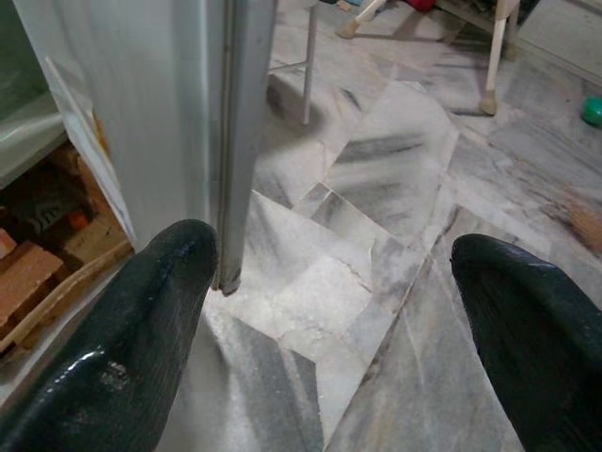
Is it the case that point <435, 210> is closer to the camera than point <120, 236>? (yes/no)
no
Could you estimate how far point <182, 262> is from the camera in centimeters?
7.7
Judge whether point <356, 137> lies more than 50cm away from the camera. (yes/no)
yes
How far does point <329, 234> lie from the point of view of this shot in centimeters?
95.8
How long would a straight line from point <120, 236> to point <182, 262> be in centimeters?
81.4
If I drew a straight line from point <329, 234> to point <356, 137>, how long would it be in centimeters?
38.3
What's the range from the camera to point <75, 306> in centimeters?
72.8
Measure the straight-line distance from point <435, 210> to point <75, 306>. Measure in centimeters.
90.6
